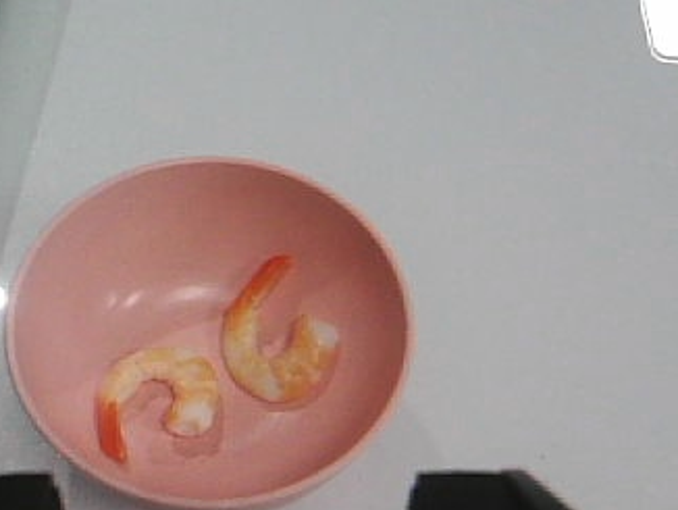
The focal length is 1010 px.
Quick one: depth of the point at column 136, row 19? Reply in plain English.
Close to 18.8 inches.
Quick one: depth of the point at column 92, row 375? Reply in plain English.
Close to 14.0 inches.
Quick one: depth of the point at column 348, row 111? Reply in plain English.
Close to 18.0 inches.
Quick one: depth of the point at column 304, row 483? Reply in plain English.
Close to 11.5 inches.
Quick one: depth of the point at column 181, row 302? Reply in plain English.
Close to 14.8 inches.
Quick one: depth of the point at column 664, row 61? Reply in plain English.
Close to 19.3 inches.
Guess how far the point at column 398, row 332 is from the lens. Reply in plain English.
Approximately 13.2 inches.
